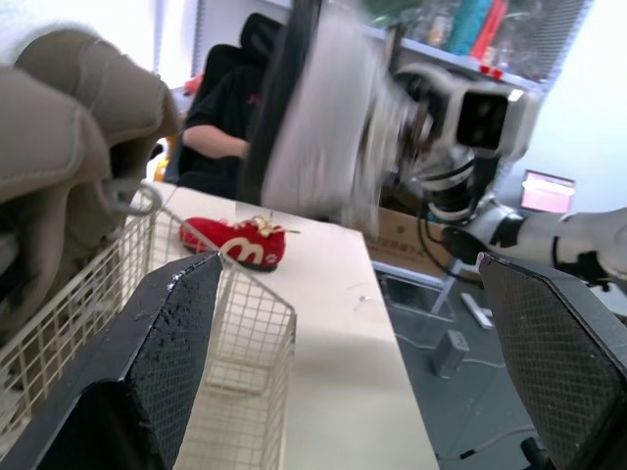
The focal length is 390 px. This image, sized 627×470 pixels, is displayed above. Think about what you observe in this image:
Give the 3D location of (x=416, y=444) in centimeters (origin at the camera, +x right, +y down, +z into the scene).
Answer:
(10.6, 22.0, 40.8)

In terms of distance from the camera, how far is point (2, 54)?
0.185m

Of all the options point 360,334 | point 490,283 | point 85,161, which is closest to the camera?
point 490,283

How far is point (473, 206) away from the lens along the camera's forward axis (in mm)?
377

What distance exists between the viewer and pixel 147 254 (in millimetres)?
327

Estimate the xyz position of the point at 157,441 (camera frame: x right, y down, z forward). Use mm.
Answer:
(-26, 33, 63)

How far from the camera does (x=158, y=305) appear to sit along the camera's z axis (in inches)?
2.58

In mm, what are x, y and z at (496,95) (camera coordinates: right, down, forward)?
(122, -97, 262)

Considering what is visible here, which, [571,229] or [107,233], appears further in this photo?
[571,229]

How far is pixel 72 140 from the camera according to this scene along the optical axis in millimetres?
144

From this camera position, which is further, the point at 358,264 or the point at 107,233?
the point at 358,264

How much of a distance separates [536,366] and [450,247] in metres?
0.416

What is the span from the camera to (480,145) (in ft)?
0.903

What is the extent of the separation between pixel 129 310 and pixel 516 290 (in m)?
0.078

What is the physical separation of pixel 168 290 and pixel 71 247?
0.600ft

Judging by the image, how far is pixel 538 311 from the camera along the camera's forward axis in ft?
0.247

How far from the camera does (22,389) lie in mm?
198

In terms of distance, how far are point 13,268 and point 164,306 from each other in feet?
0.486

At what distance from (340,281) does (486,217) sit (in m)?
0.283

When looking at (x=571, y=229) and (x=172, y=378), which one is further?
(x=571, y=229)

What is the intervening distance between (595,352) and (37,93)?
0.588 feet

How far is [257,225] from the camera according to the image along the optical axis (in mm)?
589

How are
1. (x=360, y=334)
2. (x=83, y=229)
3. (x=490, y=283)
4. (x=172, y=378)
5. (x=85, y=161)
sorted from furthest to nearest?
(x=360, y=334) > (x=83, y=229) > (x=85, y=161) > (x=490, y=283) > (x=172, y=378)
